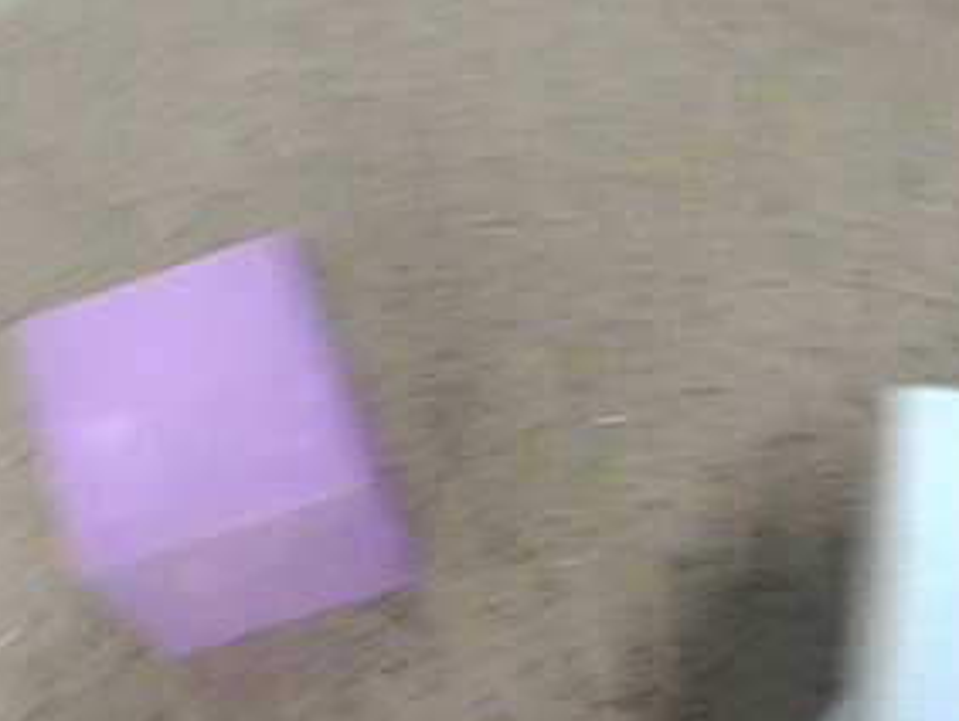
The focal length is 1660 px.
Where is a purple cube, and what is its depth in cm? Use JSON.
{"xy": [219, 491], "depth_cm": 31.3}
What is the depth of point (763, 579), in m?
0.345
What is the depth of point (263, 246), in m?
0.330
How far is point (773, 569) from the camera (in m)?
0.346
